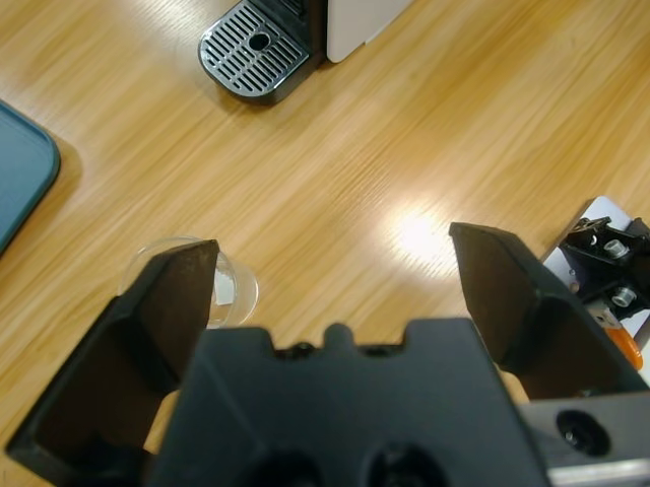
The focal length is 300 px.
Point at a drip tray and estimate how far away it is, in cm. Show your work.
Pixel: (247, 51)
Endpoints: (214, 25), (282, 82)
Size in pixels = √((282 - 214)² + (82 - 25)²) = 89 px
Real size ≈ 8.1 cm
Distance = focal length · real size / size in pixels = 300 · 8.1 / 89 = 27.3 cm
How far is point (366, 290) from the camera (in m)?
0.279
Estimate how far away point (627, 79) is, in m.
0.313
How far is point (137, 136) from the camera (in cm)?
28.1
